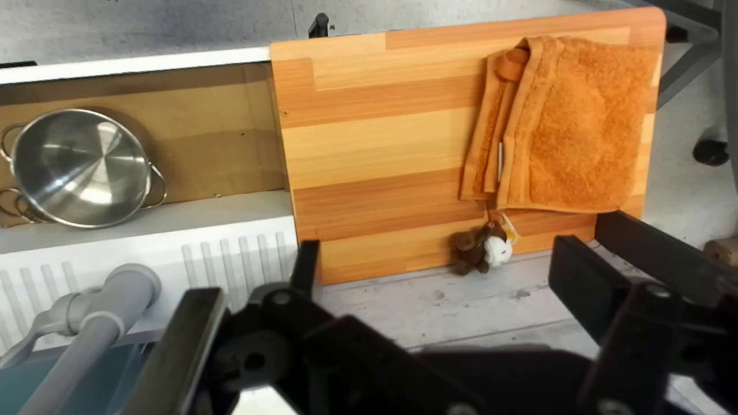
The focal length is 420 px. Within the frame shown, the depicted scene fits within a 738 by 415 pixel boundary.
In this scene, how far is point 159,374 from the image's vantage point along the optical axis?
0.09 m

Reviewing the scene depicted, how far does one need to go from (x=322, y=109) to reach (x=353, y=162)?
59 mm

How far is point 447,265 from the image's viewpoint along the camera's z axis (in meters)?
0.46

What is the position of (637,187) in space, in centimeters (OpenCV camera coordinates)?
(30.1, -2.4, 47.3)

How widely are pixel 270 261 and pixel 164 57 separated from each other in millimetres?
214

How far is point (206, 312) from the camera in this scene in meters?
0.10

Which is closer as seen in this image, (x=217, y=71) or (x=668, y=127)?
(x=217, y=71)

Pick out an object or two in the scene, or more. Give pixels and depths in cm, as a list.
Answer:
- orange towel (582, 127): 42.5 cm
- brown-and-white plush toy (478, 248): 43.6 cm

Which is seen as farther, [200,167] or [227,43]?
[227,43]

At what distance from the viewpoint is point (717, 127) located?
1104 mm

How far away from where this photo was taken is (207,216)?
0.44 metres

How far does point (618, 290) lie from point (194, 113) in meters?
0.45

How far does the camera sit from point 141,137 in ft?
1.44

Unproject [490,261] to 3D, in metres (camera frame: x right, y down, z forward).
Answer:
(0.126, 0.055, 0.433)

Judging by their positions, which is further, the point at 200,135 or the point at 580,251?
the point at 200,135

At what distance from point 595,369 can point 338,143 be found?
0.35m

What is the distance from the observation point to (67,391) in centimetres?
26.2

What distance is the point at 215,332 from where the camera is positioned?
9.9 cm
